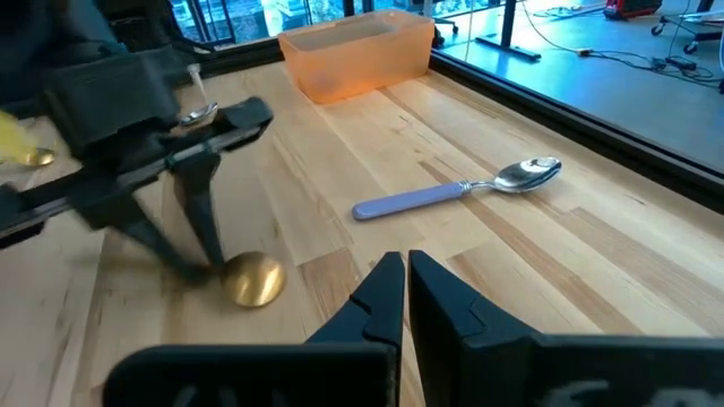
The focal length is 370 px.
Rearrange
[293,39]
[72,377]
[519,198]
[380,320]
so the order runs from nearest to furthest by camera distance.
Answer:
[380,320], [72,377], [519,198], [293,39]

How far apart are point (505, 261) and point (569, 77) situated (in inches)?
110.28

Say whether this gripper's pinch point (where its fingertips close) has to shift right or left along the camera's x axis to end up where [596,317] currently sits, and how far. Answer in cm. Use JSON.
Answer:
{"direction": "right", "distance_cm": 11.5}

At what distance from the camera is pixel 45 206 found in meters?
0.198

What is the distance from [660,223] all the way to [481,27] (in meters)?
3.803

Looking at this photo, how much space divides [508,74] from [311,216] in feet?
9.180

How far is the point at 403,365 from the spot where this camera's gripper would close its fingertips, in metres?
0.105

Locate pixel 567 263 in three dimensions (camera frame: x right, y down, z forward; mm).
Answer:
(126, 38, 232)

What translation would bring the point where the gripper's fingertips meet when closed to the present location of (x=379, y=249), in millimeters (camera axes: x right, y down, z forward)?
(-3, 13, 148)

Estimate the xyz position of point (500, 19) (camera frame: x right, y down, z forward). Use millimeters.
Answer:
(1279, -1797, 3548)

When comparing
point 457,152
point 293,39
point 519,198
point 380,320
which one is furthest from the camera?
point 293,39

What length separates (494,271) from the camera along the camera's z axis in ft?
0.764

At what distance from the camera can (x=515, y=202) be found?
283 millimetres

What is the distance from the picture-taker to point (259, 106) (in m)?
0.272

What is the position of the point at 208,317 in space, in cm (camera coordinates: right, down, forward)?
(-9.9, 6.9, 22.6)

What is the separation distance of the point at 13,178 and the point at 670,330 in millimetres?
581

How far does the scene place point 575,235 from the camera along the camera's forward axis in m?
0.251

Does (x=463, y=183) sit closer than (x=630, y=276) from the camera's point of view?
No

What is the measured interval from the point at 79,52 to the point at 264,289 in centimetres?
17.4

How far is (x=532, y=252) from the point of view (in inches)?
9.55

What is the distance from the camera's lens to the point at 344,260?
0.829 ft

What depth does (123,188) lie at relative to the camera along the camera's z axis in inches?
8.63

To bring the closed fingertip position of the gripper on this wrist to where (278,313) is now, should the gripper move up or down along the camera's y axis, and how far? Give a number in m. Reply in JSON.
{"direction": "down", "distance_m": 0.048}

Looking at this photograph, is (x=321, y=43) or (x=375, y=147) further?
(x=321, y=43)

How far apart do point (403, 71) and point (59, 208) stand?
39.8 cm

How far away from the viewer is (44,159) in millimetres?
408

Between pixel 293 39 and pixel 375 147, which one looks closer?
pixel 375 147
